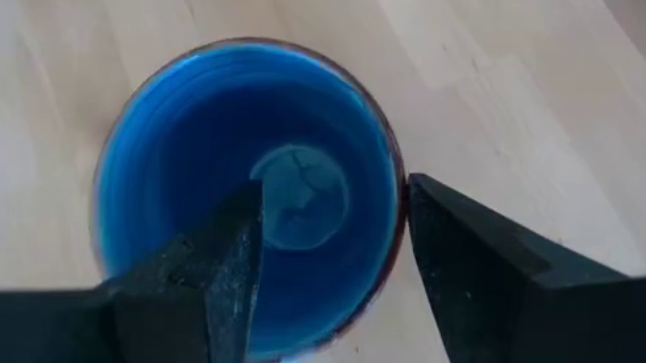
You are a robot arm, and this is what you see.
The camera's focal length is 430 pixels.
How far away from the fingertips is the blue mug? No need to be exact. Tell me briefly. -> Something like 6 cm.
